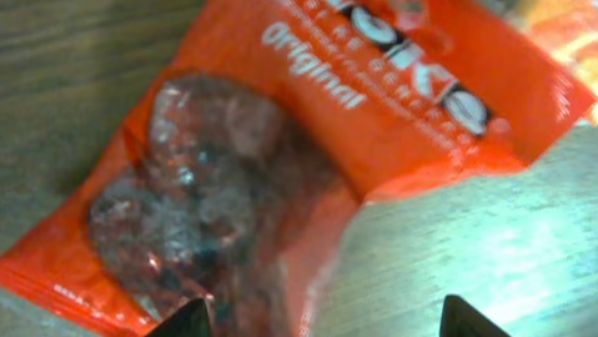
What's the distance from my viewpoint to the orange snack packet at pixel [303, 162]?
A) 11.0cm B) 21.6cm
A
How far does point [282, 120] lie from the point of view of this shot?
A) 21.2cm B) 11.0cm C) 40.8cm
B
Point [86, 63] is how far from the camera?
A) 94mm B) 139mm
B
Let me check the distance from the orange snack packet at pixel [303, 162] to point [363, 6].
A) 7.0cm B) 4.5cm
B
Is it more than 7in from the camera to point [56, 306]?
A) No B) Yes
A
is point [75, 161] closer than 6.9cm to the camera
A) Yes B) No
B
